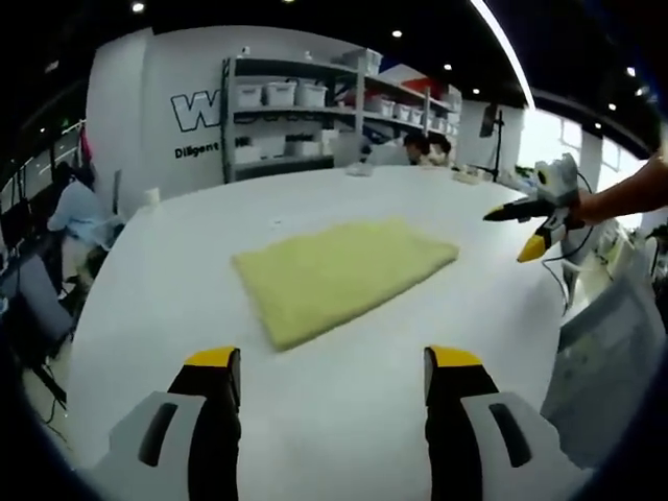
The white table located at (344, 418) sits 15.1 cm from the camera.
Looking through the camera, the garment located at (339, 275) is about 32.7 cm away.
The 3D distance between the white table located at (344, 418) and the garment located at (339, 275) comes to 20.7 cm.
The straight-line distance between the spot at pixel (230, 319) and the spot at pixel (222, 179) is 249.4 cm.
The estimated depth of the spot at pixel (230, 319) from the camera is 24.2 cm.
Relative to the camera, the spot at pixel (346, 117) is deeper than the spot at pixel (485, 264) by 239.8 cm.
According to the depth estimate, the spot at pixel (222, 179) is 223.1 cm from the camera.
